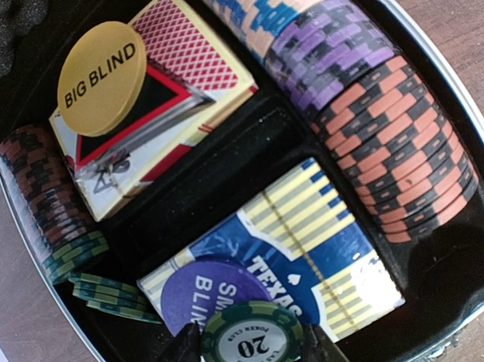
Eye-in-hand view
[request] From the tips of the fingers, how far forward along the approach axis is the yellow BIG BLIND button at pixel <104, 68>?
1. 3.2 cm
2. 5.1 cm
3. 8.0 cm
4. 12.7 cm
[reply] 1
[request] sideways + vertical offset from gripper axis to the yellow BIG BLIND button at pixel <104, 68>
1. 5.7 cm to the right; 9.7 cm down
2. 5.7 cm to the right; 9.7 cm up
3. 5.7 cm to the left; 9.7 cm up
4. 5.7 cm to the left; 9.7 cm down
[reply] 3
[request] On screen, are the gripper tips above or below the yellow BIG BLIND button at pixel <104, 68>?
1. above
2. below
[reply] 2
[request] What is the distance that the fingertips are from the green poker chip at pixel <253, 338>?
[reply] 0.3 cm.
